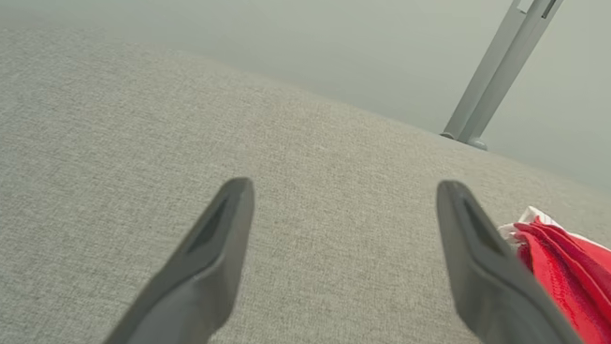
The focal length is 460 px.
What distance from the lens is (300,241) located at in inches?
10.51

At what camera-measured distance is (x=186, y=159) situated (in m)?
0.297

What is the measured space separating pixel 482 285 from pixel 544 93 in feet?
2.552

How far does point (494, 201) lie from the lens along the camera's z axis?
36.9 centimetres

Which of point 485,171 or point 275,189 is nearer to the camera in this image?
point 275,189

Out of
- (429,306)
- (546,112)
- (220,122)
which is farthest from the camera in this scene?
(546,112)

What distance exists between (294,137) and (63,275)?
0.638ft

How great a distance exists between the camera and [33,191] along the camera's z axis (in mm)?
244

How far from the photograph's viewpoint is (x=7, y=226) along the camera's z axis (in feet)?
0.735

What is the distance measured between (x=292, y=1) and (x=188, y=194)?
507 millimetres

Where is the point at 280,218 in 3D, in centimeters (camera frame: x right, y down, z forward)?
(-1.5, 2.8, 27.7)

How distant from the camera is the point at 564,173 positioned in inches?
32.25

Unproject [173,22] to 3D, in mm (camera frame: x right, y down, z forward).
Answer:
(-208, -238, 733)

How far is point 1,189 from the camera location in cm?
24.0

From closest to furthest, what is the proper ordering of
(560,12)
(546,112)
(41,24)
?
(41,24) → (560,12) → (546,112)

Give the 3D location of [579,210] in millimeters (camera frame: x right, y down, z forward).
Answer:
(259, 36, 413)

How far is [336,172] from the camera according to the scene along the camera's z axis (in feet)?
1.091

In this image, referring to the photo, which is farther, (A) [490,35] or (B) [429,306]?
(A) [490,35]

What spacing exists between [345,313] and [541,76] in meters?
0.658

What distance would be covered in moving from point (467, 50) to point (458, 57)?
18 millimetres

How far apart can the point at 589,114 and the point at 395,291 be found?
68.6 centimetres

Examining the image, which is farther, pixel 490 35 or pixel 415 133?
pixel 490 35

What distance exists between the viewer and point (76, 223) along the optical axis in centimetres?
23.6
